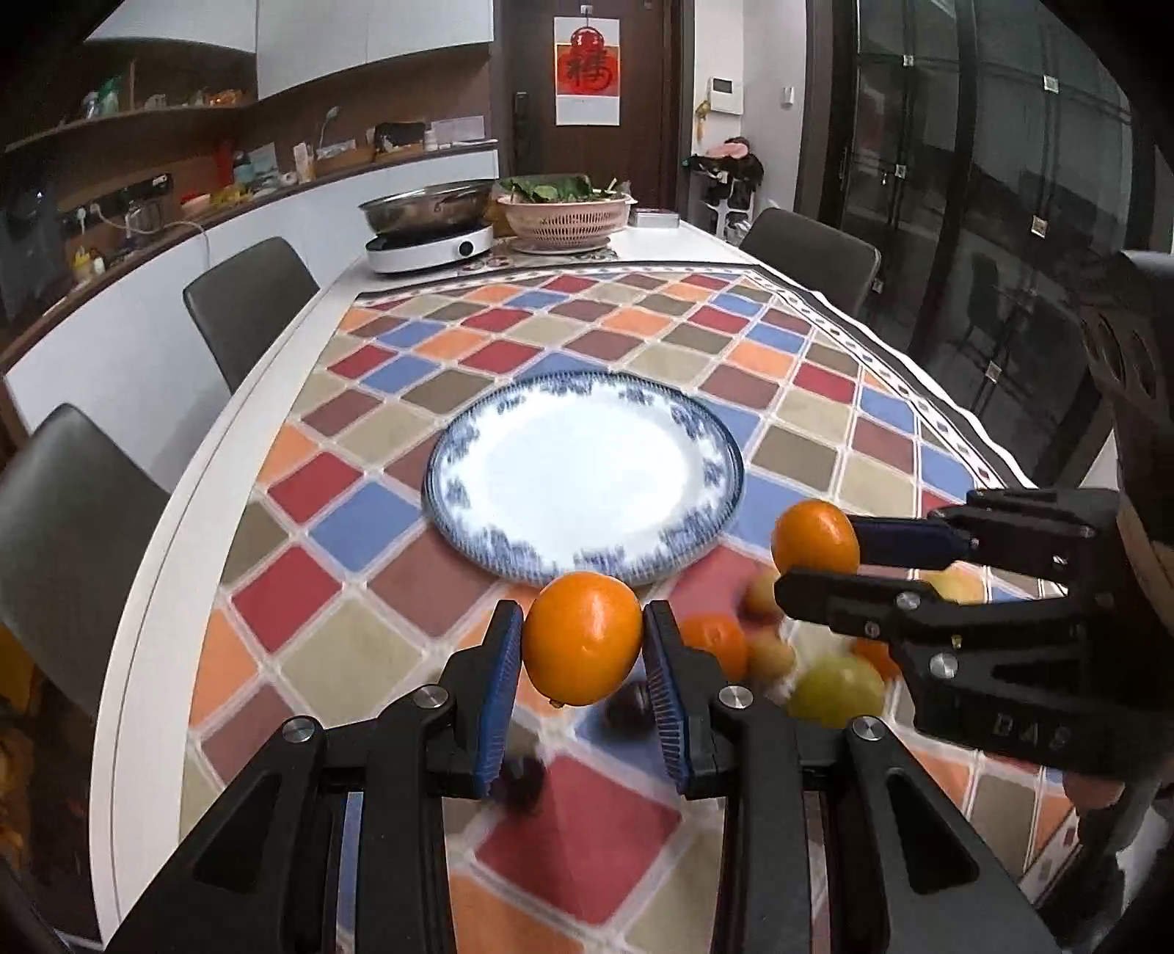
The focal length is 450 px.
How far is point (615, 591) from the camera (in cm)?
11.6
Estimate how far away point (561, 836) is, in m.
0.152
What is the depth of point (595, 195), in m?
0.726
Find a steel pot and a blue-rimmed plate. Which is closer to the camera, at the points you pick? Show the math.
Steel pot: pixel (438, 210), depth ≈ 61.2 cm
Blue-rimmed plate: pixel (564, 472), depth ≈ 30.8 cm
Comparison: 30.8 < 61.2
Closer: blue-rimmed plate
